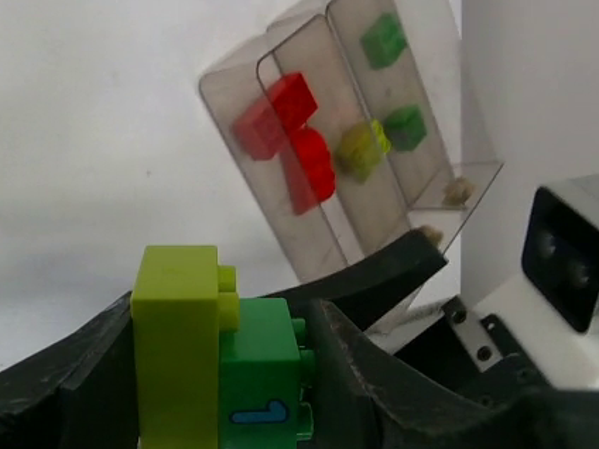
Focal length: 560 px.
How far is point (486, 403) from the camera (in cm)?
18.4
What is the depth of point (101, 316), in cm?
12.6
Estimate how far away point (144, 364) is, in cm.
12.5
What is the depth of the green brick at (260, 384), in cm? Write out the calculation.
Real size: about 1.9 cm
Opposite edges: (219, 384), (301, 384)
Size in pixels = 301 - 219 = 82 px
Distance from the camera = focal length * real size / size in pixels = 560 * 1.9 / 82 = 13.0 cm
